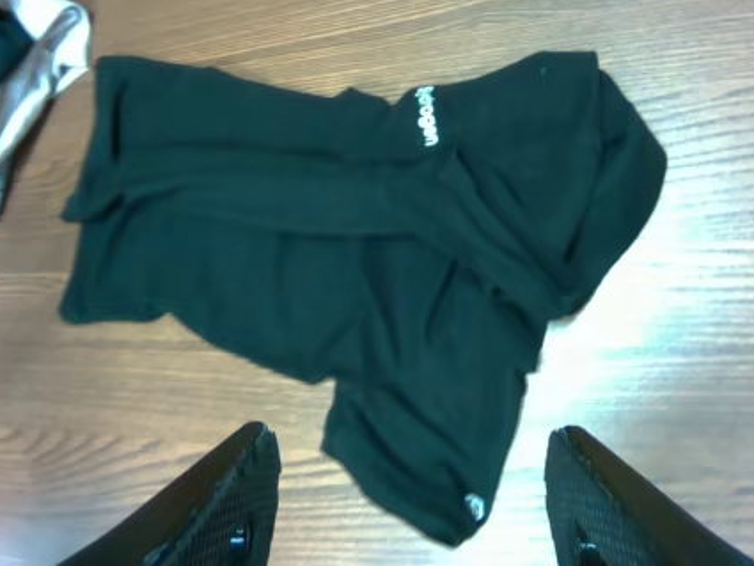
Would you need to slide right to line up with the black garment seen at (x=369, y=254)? nope
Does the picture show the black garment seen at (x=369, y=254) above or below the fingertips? The black garment seen at (x=369, y=254) appears above the fingertips in the picture.
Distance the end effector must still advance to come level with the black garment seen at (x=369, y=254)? Close to 368mm.
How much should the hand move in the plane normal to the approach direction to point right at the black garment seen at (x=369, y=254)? Go 36mm left and 139mm down.
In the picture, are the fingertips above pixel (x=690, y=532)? Yep.
